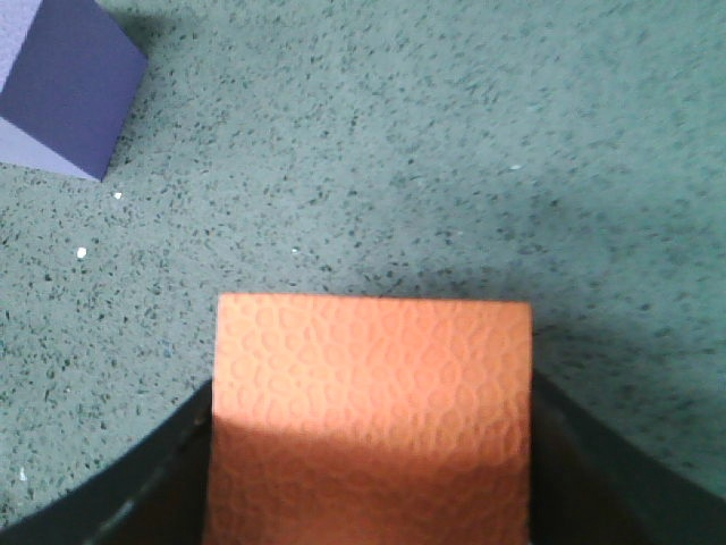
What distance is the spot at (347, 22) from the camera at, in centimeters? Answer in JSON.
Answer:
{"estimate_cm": 23.7}
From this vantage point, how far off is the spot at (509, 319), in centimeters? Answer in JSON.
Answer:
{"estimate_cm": 10.4}
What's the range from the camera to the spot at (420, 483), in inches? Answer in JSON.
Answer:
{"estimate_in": 3.8}
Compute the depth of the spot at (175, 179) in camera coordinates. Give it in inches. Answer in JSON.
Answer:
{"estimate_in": 9.0}
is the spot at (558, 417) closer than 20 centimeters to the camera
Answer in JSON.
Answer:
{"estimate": true}
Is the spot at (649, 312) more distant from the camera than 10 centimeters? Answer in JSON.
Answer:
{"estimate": true}
